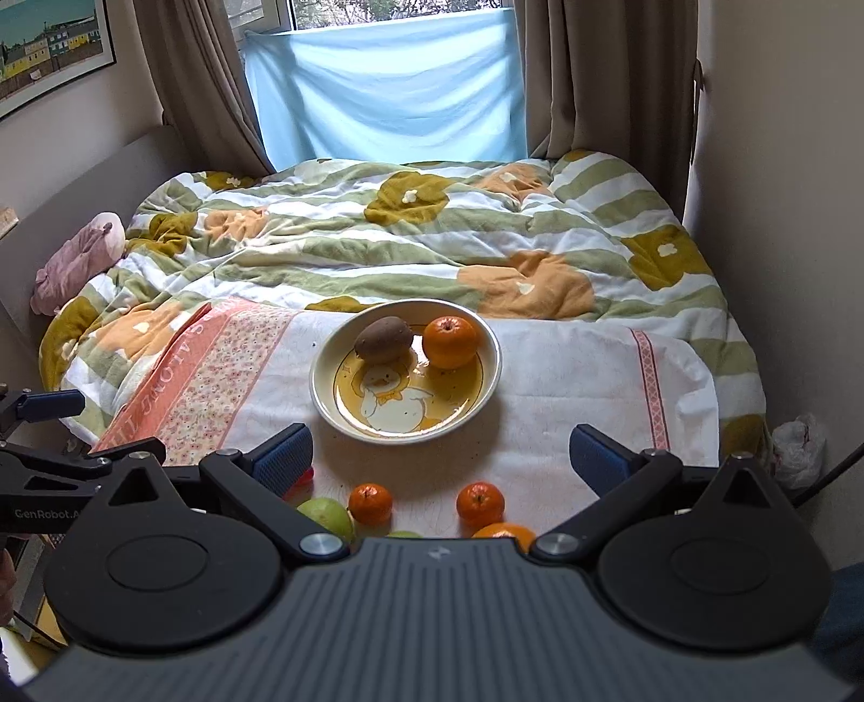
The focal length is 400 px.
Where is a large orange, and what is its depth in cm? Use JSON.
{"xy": [451, 342], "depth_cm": 40.1}
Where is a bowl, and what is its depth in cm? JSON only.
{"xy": [409, 383], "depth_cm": 41.8}
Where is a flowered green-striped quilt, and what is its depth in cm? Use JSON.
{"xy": [574, 237], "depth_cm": 85.7}
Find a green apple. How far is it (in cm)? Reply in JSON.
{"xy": [322, 510], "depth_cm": 28.2}
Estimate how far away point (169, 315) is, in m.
0.89
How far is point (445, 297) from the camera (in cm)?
78.9
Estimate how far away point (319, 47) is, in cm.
126.2
